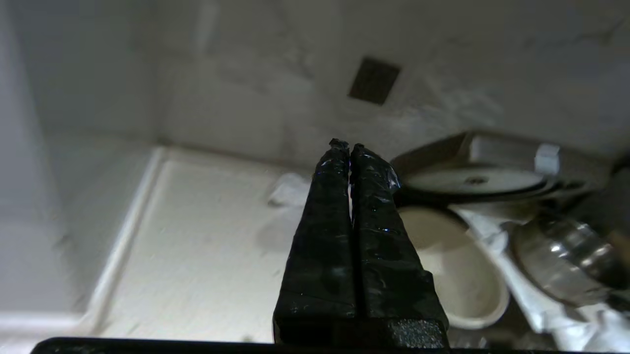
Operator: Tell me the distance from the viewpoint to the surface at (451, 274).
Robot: Roughly 65.8cm.
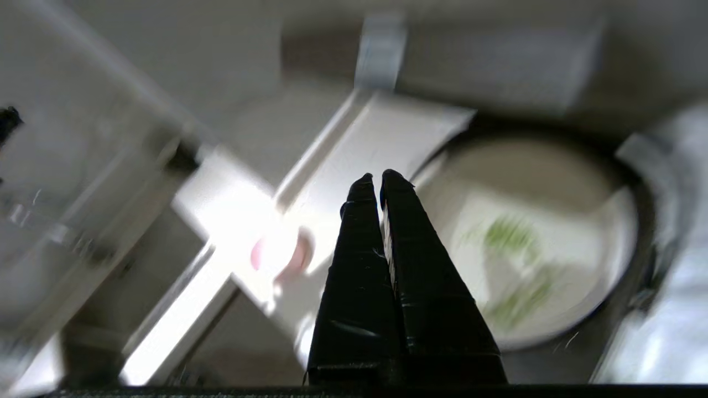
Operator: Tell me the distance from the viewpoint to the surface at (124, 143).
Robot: Roughly 111.7cm.
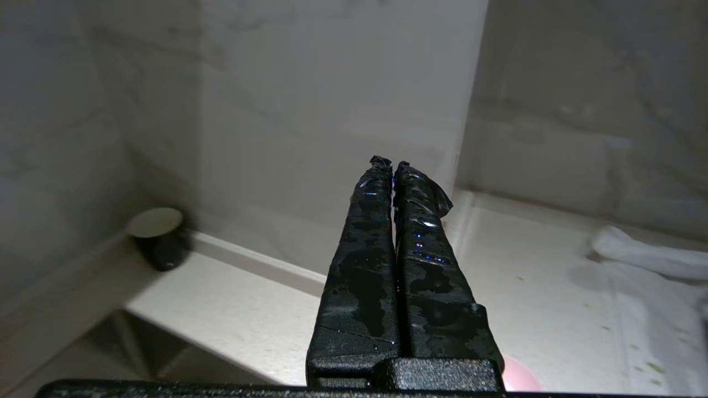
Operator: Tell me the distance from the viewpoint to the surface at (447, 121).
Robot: Roughly 41.6cm.
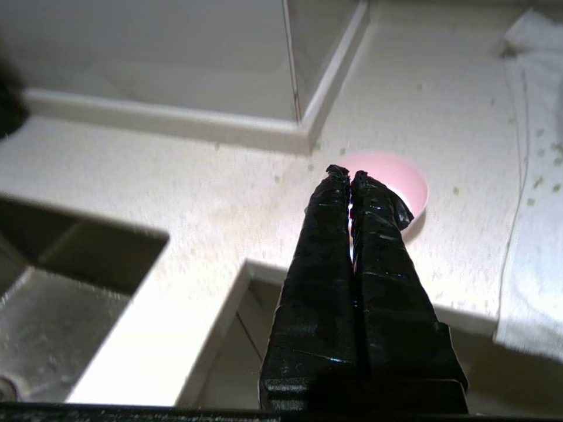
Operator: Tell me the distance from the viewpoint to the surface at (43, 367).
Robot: Roughly 65.3cm.
